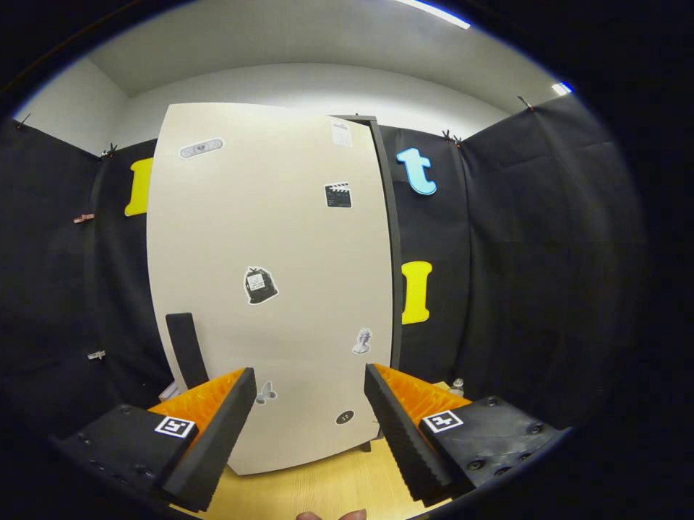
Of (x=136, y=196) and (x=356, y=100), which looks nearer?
(x=136, y=196)

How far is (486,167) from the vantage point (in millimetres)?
989

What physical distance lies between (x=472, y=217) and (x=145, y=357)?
1.72 m

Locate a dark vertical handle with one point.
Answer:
(186, 350)

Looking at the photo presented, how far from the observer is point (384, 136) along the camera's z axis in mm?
1051

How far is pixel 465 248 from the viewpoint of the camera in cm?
113.5

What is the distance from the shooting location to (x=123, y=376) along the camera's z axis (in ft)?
1.64

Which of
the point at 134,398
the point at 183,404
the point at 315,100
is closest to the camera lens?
the point at 183,404

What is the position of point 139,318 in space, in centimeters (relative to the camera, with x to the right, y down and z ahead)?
(-78.0, 25.2, 61.8)

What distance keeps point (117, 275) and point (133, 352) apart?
370 millimetres

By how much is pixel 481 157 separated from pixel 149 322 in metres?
1.77

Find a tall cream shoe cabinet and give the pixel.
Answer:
(273,238)

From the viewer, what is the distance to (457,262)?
44.21 inches

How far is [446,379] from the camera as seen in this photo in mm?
1144

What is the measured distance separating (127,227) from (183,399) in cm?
97.3

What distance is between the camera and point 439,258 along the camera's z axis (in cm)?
110.1

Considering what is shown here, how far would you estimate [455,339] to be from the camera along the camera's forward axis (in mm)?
1137

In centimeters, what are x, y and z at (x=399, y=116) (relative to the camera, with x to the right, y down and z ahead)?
(33.9, -93.4, 110.0)

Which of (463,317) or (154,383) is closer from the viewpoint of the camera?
(154,383)
